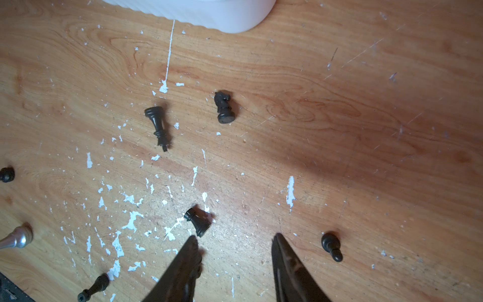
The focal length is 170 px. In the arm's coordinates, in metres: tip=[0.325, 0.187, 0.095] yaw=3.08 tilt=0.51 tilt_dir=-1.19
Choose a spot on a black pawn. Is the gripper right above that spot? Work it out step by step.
Black pawn: pixel (331, 243)
Where the gripper would land: (255, 199)
Offset right in the image ≈ 0.069 m
Offset up in the image ≈ -0.030 m
Image right, in the arm's axes = (cos(yaw), sin(yaw)) = (cos(3.08), sin(3.08)) = (-0.998, 0.062)
Image up, in the arm's axes = (-sin(yaw), cos(yaw)) = (-0.062, -0.998)
Move = offset right × image right + offset up × image up = 0.069 × (-0.998, 0.062) + (-0.030) × (-0.062, -0.998) = (-0.067, 0.034) m
New position = tip + move = (0.325, 0.187) + (-0.067, 0.034) = (0.258, 0.221) m
Length of the move = √((-0.067)² + 0.034²) = 0.075 m
Lined up (within 0.02 m)? 0.075 ≥ 0.02, so no
